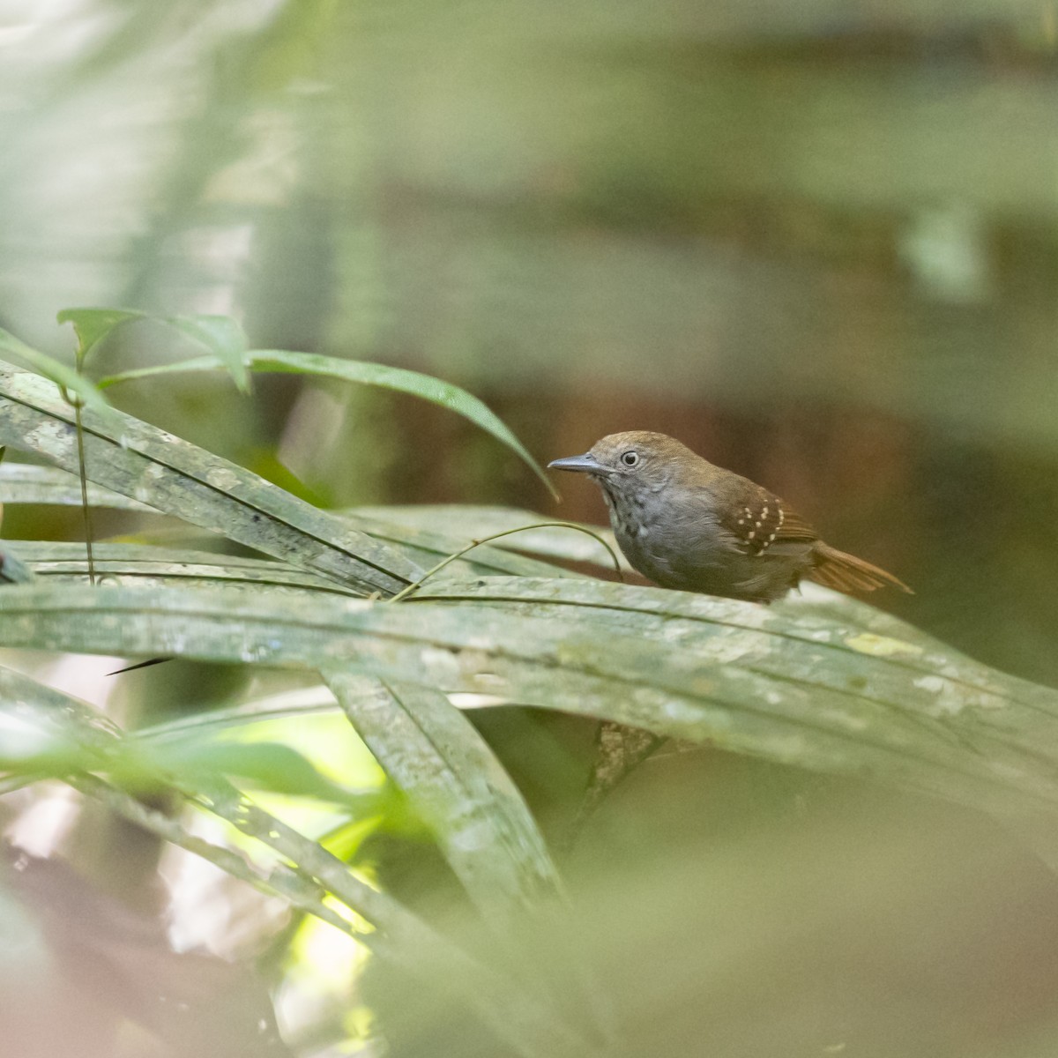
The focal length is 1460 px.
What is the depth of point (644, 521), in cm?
73.4
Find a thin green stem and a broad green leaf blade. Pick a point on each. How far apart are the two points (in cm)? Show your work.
Thin green stem: pixel (496, 536), depth ≈ 50.9 cm
Broad green leaf blade: pixel (365, 377), depth ≈ 50.4 cm
Gap in the image plane ≈ 7.1 cm
Depth gap = 50.9 - 50.4 = 0.5 cm
Straight-line distance = sqrt(gap in the image plane^2 + depth gap^2) = sqrt(7.1^2 + 0.5^2) = 7.1 cm
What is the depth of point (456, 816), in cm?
44.2
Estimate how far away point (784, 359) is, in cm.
68.8
